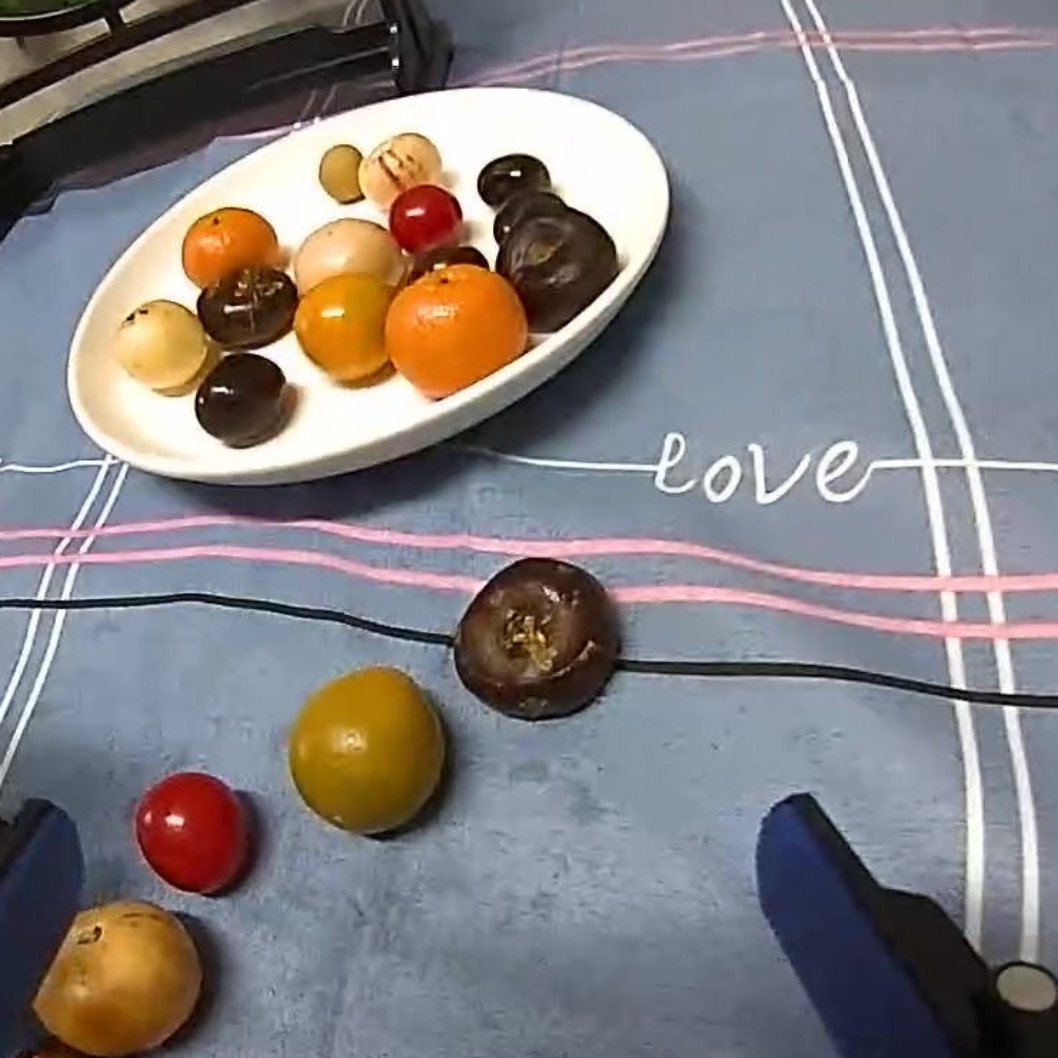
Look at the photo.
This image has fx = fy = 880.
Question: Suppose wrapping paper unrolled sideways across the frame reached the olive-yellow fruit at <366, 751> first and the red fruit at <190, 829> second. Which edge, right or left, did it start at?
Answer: Right.

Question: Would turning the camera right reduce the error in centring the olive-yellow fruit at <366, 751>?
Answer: No.

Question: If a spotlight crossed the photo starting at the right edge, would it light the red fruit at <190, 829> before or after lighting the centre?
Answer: After.

